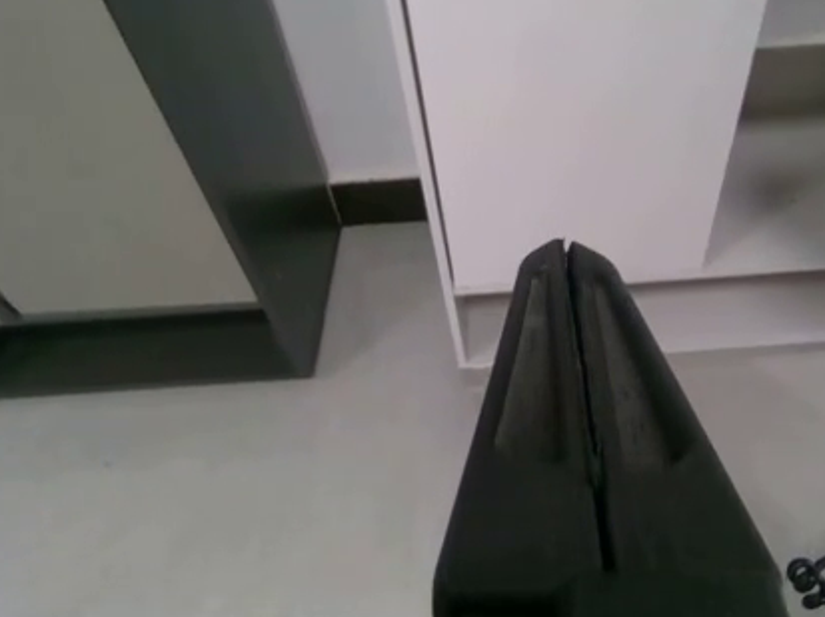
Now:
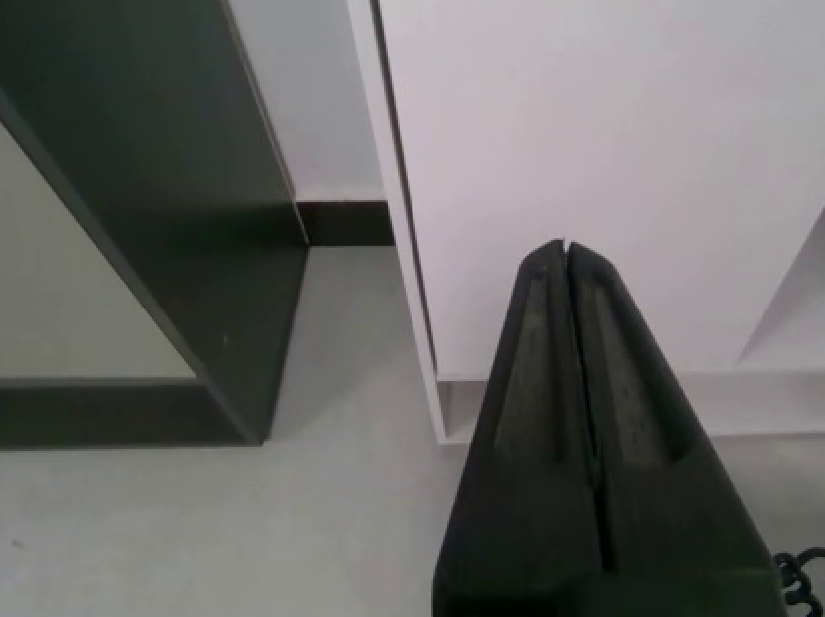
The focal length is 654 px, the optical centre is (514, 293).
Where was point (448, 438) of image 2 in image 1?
[467, 361]
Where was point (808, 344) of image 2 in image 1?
[763, 251]
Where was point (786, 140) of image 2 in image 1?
[701, 48]
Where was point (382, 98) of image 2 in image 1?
[400, 32]
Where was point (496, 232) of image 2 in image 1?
[491, 145]
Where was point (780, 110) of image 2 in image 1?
[692, 23]
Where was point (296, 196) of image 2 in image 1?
[330, 179]
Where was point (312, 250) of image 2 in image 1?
[344, 230]
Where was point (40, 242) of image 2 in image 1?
[146, 174]
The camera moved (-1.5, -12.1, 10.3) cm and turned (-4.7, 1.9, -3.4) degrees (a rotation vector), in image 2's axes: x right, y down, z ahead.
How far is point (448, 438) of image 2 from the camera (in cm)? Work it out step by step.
In image 1: (467, 361)
Lens distortion: small
Without the rotation = (467, 361) rotated by (4.7, -1.9, 3.4) degrees = (443, 304)
Shift in y = 304 - 438 = -134 px
Pixels from centre = 304 - 293 = 11 px
Depth = (focal length * move down - pixels from centre * move ahead) / shift = (654 * (-12.1) - 11 * 10.3) / (-134) = (-7913.4 - 113.3) / (-134) = -8026.7 / (-134) = 59.9 cm
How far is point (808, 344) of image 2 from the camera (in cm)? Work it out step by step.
In image 1: (763, 251)
Lens distortion: small
Without the rotation = (763, 251) rotated by (4.7, -1.9, 3.4) degrees = (744, 212)
Shift in y = 212 - 344 = -132 px
Pixels from centre = 212 - 293 = -81 px
Depth = (focal length * move down - pixels from centre * move ahead) / shift = (654 * (-12.1) - (-81) * 10.3) / (-132) = (-7913.4 - (-834.3)) / (-132) = -7079.1 / (-132) = 53.6 cm
